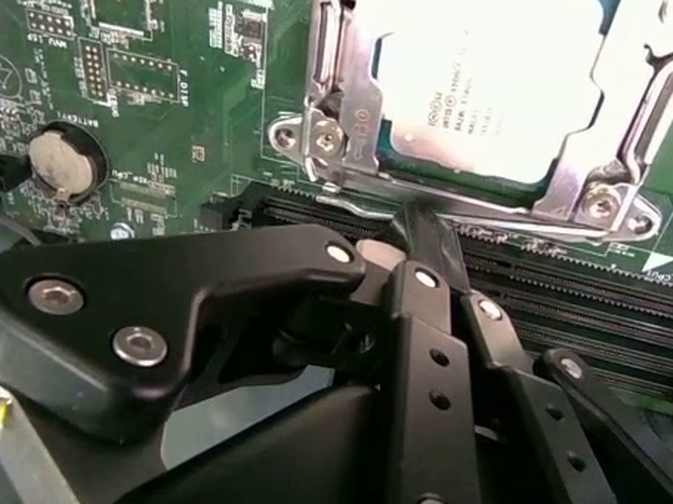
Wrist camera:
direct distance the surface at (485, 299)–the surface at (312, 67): 3 inches
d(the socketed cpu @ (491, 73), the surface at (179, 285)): 3 inches
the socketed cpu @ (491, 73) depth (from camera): 5 inches
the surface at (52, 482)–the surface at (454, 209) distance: 4 inches
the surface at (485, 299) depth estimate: 5 inches
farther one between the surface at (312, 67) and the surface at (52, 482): the surface at (312, 67)
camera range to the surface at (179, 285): 3 inches
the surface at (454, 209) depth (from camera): 6 inches
